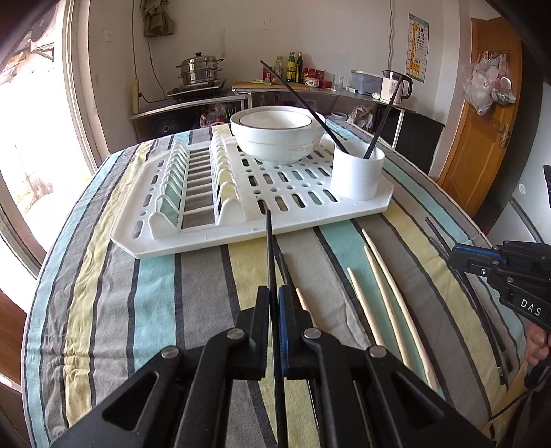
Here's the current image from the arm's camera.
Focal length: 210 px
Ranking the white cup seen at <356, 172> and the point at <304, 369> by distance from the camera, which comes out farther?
The farther one is the white cup seen at <356, 172>.

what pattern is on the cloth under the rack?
It has stripes in grey, light blue and pale yellow with dark lines.

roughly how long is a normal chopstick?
About 23 to 25 cm

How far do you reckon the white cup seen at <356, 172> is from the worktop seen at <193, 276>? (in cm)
Close to 20.4cm.

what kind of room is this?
It looks like a kitchen, with a pot and bottles on the counter at the back.

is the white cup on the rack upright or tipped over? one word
Upright

